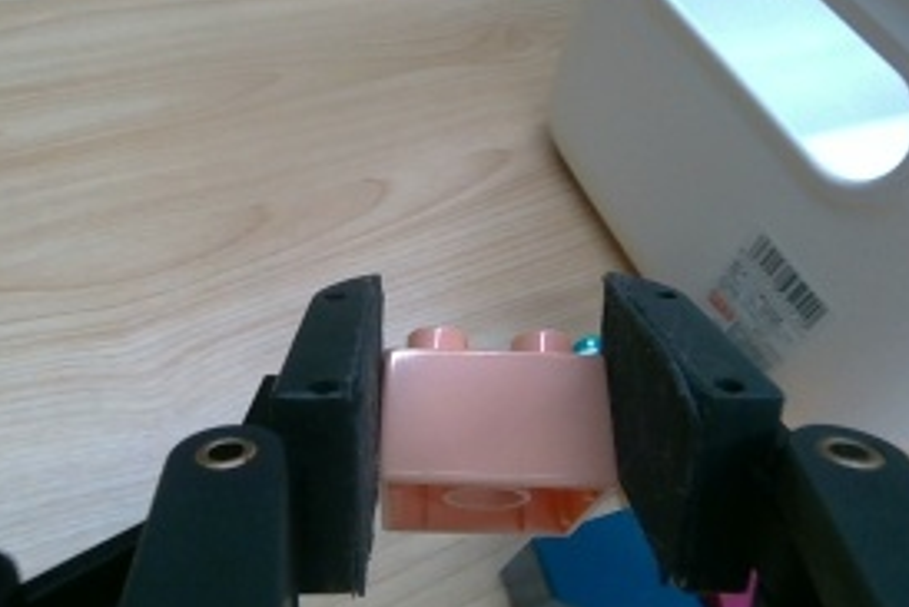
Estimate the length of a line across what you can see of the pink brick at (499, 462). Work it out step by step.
Actual size ≈ 2.7 cm
Endpoints: (499, 353), (499, 532)
Apparent size = 532 - 353 = 179 px
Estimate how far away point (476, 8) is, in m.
0.315
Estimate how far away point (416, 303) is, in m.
0.226
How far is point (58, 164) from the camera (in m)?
0.235
